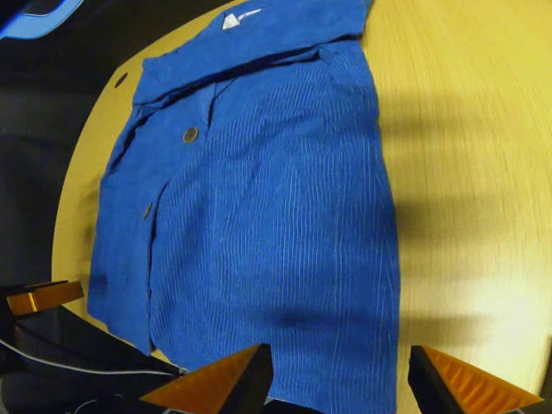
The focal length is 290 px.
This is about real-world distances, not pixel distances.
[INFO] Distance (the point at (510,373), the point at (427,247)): 12 cm
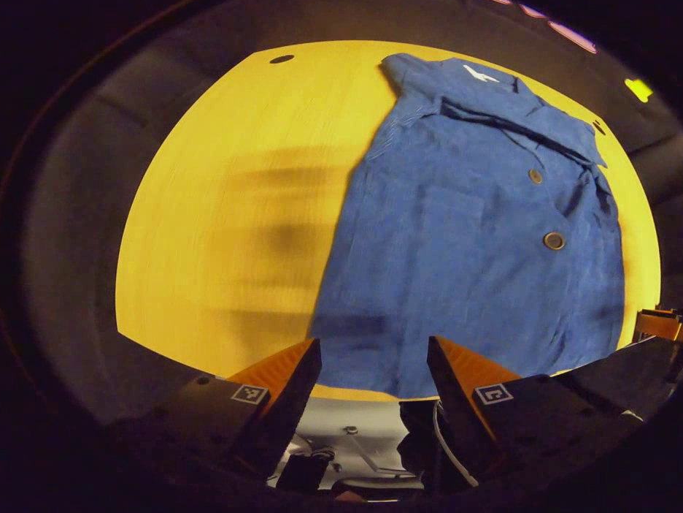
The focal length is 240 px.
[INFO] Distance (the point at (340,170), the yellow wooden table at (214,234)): 15 cm
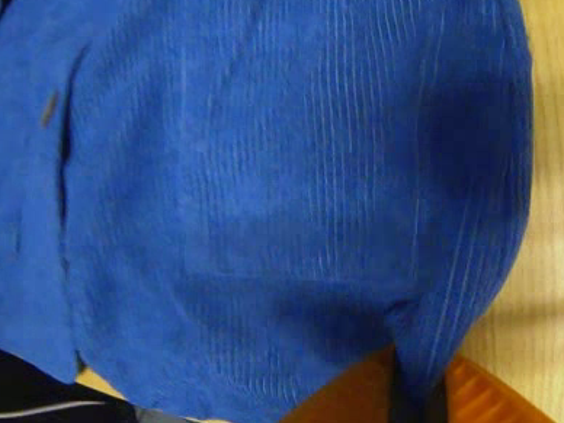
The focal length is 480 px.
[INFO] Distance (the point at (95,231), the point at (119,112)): 7 cm
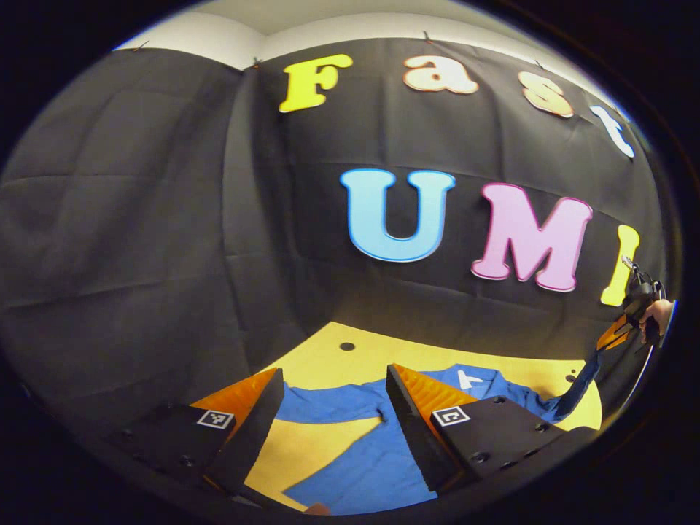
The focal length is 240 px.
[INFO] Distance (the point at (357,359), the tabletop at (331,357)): 8 cm
